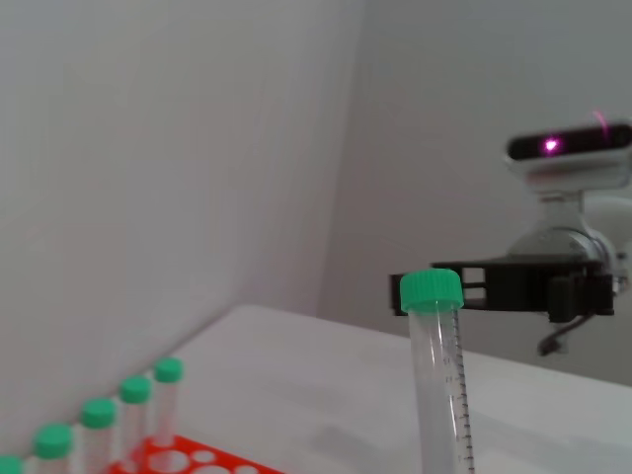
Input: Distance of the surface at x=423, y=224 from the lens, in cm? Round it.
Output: 104 cm
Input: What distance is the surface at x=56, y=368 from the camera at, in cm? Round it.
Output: 53 cm
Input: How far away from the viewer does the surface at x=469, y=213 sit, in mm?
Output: 1006 mm
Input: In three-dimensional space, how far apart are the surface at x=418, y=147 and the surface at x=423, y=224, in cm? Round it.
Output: 13 cm
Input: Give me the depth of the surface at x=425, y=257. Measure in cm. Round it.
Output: 105 cm
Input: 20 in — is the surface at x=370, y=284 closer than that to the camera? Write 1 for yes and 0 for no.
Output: 0
